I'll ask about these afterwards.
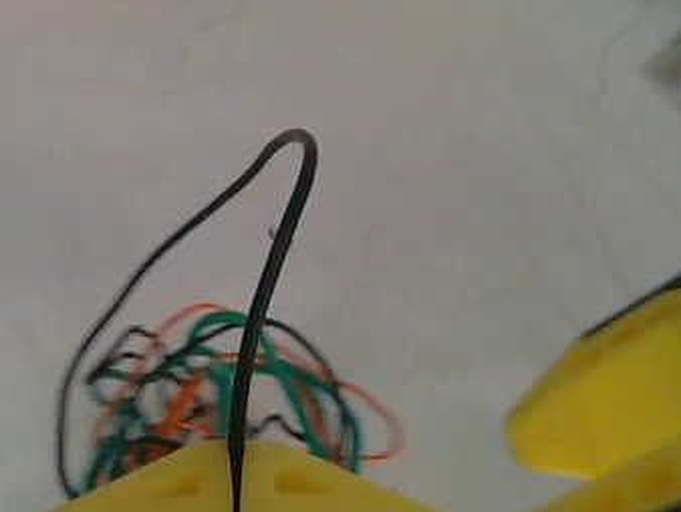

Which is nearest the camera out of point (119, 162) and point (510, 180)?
point (119, 162)
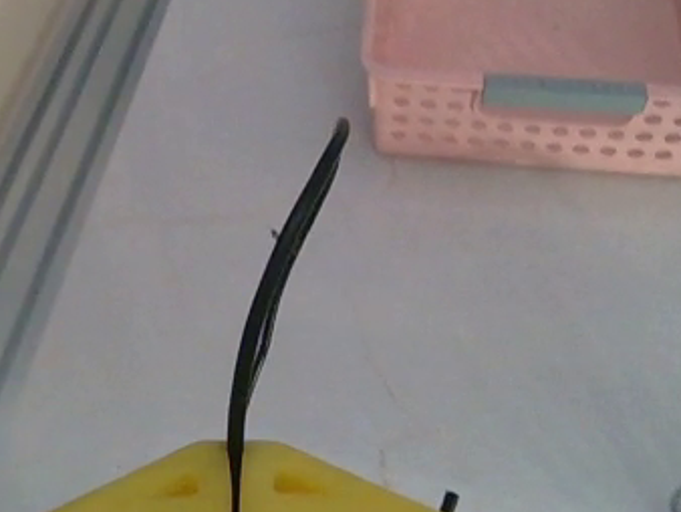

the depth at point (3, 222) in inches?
19.2
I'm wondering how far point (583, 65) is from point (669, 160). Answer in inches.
3.7
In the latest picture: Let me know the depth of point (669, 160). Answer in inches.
18.5
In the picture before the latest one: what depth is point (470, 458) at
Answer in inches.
11.7
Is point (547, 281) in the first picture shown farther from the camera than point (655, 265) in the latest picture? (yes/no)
no
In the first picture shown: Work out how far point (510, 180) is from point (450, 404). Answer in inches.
3.9
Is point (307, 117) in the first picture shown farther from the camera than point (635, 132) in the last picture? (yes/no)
no
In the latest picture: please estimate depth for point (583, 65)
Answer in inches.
20.9
